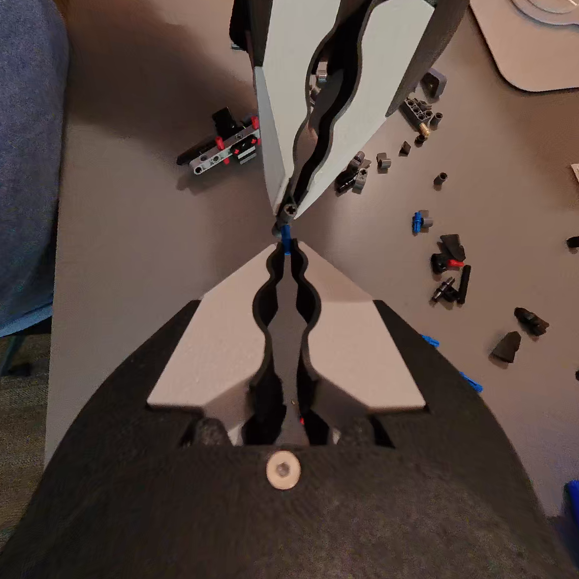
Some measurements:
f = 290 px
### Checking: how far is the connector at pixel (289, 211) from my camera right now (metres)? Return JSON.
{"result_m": 0.148}

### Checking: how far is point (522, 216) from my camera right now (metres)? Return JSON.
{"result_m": 0.235}

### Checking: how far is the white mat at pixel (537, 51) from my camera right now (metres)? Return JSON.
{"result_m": 0.266}

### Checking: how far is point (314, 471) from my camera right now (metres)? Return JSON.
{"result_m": 0.052}

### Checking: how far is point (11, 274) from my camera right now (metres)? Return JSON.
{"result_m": 0.191}

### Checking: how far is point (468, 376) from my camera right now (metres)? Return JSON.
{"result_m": 0.208}

